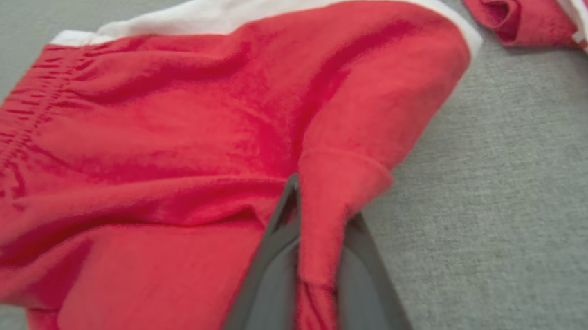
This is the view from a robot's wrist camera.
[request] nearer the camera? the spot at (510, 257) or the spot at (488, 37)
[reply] The spot at (510, 257) is nearer the lens.
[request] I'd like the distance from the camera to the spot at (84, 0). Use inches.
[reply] 11.0 inches.
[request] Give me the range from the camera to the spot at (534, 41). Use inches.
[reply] The spot at (534, 41) sits about 5.8 inches away.
